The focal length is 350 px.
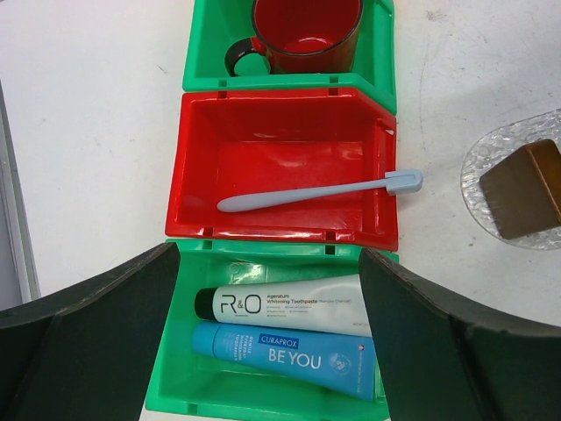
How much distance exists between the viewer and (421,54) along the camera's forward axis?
34.5 cm

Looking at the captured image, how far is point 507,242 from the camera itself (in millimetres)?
297

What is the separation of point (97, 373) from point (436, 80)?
366mm

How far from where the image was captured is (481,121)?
323 millimetres

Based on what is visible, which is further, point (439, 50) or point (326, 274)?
point (439, 50)

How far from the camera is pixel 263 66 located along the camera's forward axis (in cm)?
29.5

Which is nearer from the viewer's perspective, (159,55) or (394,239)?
(394,239)

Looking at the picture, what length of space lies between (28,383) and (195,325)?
0.796ft

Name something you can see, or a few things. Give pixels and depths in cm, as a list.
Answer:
- toothbrush (307, 192): 29.9 cm
- bench (88, 132): 38.2 cm
- green bin (180, 378): 26.8 cm
- silver-grey toothpaste (289, 305): 27.0 cm
- red bin (197, 175): 29.3 cm

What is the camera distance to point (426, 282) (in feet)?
0.331

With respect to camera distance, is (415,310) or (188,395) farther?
(188,395)

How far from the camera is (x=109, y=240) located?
13.87 inches

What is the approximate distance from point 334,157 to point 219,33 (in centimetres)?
16.4

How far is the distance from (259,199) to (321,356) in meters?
0.142

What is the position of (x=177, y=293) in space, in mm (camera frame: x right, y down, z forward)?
(-80, 62, 272)

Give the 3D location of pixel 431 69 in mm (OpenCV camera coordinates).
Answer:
(153, -144, 341)

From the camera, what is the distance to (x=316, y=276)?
0.308m

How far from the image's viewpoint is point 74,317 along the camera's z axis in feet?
0.251
